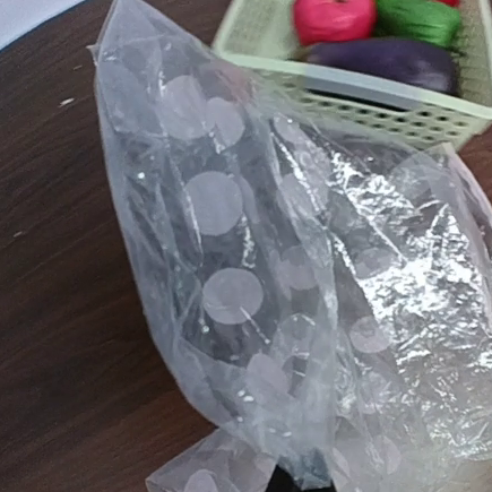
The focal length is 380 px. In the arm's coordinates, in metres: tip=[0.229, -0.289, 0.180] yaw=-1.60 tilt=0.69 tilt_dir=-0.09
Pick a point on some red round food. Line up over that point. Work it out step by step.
Red round food: pixel (328, 14)
Spot straight below the gripper: (288, 406)
Gap right in the picture ≈ 0.028 m
Gap up in the picture ≈ 0.299 m
Picture right, in the arm's axes = (cos(yaw), sin(yaw)) = (cos(-1.60), sin(-1.60)) = (-0.029, -1.000)
Picture up, in the arm's axes = (-sin(yaw), cos(yaw)) = (1.000, -0.029)
Move = gap right · picture right + gap up · picture up = 0.028 · (-0.029, -1.000) + 0.299 · (1.000, -0.029) = (0.298, -0.037) m
Goal = tip + move = (0.229, -0.289) + (0.298, -0.037) = (0.527, -0.326) m
Distance to move = √(0.298² + (-0.037)²) = 0.300 m
Lined up to begin with (within 0.02 m)? 0.300 ≥ 0.02, so no
